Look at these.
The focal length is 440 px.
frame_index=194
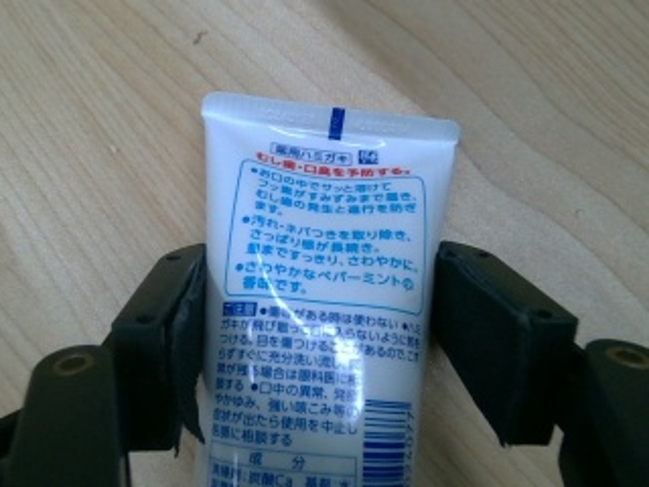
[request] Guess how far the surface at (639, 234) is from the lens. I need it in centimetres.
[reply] 11.8 centimeters
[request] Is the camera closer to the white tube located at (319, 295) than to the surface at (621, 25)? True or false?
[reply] True
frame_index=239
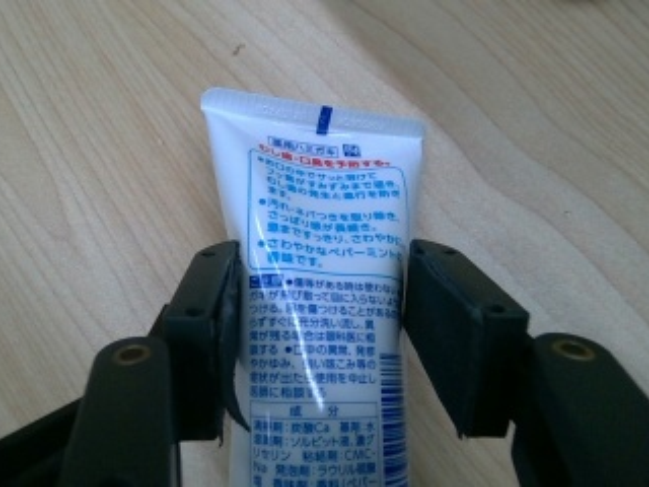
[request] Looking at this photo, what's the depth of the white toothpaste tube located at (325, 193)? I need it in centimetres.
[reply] 9.3 centimeters
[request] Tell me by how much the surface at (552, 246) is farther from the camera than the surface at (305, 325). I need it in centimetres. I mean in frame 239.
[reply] 4.4 centimeters
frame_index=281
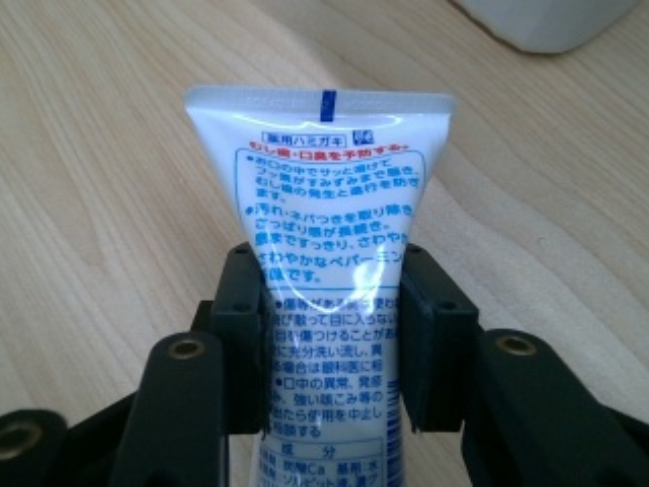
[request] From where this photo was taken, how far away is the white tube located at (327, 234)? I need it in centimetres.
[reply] 8.5 centimeters
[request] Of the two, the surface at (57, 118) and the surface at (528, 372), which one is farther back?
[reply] The surface at (57, 118)
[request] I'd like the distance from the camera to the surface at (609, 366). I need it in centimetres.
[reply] 13.7 centimeters
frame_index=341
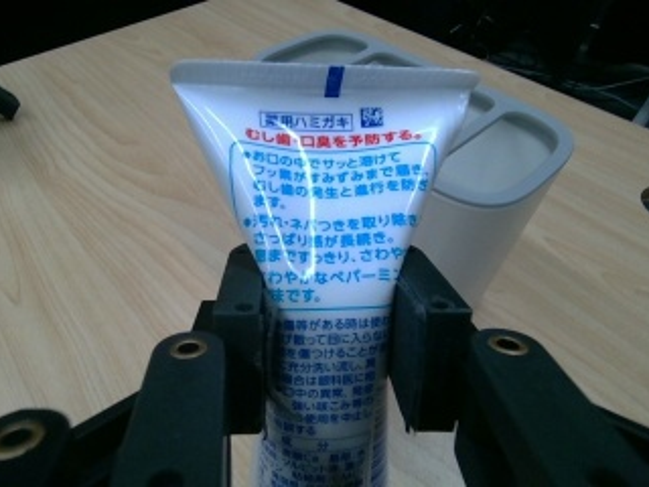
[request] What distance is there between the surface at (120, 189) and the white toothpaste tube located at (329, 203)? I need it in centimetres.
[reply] 28.6 centimeters
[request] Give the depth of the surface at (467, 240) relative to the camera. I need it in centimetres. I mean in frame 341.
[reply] 18.0 centimeters
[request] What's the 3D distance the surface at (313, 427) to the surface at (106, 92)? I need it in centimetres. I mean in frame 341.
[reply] 42.8 centimeters
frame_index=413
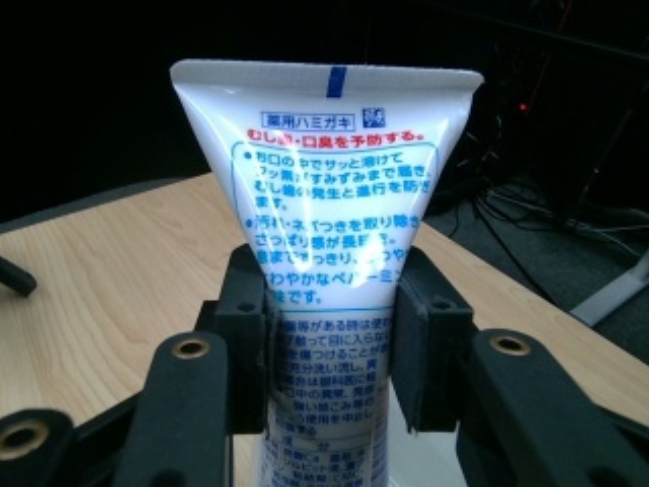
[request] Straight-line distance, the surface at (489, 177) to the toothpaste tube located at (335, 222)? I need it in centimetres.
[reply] 209.5 centimeters
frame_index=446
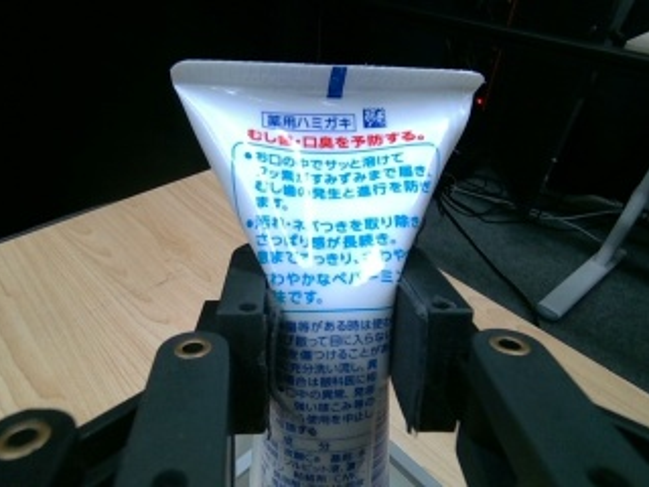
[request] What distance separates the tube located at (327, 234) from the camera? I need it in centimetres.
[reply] 8.4 centimeters
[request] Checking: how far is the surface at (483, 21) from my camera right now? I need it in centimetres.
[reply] 99.4 centimeters
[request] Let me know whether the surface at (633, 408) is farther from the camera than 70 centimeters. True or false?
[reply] False
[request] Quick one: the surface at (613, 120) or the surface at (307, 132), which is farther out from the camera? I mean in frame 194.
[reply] The surface at (613, 120)
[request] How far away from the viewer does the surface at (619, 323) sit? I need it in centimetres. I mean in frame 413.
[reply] 144.9 centimeters
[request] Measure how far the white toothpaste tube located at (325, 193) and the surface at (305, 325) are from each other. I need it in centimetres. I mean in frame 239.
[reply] 2.8 centimeters
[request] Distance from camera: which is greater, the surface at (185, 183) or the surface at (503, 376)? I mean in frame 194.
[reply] The surface at (185, 183)
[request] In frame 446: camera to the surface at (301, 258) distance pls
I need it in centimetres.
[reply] 8.4 centimeters
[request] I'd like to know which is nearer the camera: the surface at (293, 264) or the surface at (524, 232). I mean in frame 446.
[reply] The surface at (293, 264)
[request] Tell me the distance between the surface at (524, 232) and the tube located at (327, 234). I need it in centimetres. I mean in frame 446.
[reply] 188.1 centimeters
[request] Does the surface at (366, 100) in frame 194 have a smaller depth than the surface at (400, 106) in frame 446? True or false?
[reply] False
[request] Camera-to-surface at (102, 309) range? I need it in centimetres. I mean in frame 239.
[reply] 11.9 centimeters
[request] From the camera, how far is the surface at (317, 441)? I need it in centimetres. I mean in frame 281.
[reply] 8.1 centimeters
